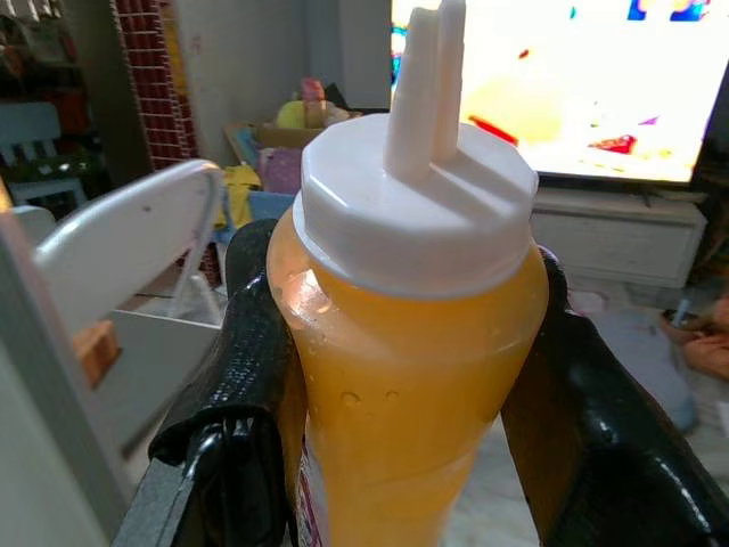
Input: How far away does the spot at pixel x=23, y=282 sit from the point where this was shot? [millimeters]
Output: 354 mm
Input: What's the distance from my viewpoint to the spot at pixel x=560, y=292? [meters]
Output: 0.073 m
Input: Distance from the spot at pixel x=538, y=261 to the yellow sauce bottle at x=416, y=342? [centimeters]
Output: 2.4 cm
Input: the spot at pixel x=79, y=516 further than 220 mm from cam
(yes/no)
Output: yes
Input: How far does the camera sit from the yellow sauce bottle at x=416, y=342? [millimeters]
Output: 60 mm
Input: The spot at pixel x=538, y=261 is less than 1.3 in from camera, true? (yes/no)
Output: no
